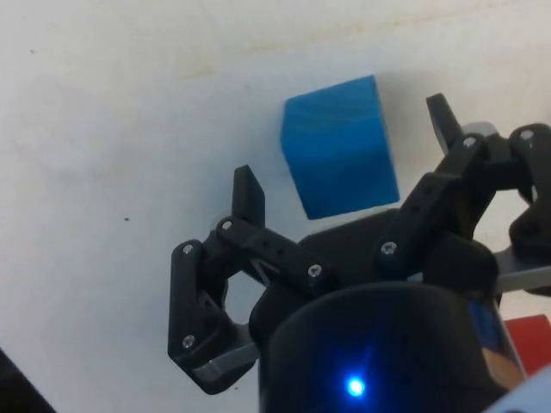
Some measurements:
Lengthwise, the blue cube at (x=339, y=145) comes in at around 6.8cm.
